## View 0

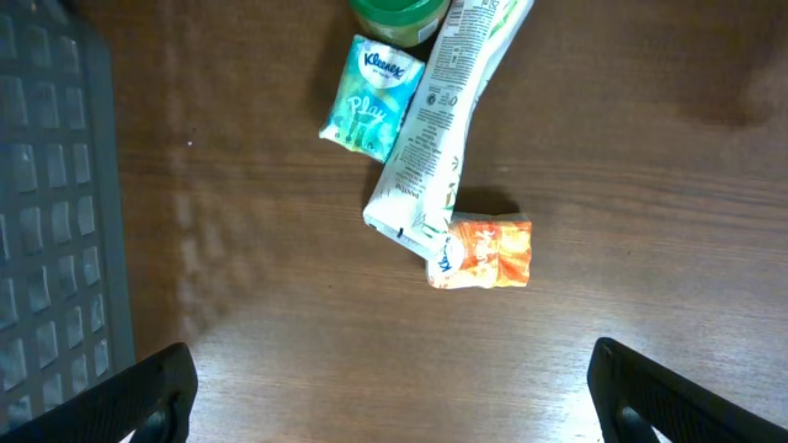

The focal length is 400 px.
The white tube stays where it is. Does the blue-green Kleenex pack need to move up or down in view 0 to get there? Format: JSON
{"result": "down"}
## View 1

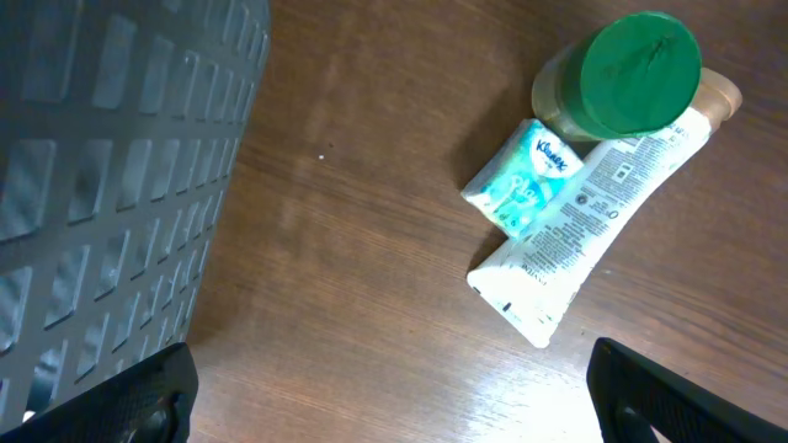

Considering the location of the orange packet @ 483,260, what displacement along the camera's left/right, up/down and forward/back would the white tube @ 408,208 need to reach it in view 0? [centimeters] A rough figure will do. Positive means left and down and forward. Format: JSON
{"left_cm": -5, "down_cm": 4, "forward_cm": 1}
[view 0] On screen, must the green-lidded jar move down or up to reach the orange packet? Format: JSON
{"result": "down"}
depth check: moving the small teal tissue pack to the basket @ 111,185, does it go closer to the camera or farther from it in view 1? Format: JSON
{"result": "closer"}
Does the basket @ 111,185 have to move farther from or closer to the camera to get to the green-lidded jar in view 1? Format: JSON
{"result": "farther"}
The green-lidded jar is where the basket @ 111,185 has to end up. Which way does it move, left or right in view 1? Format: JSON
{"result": "right"}
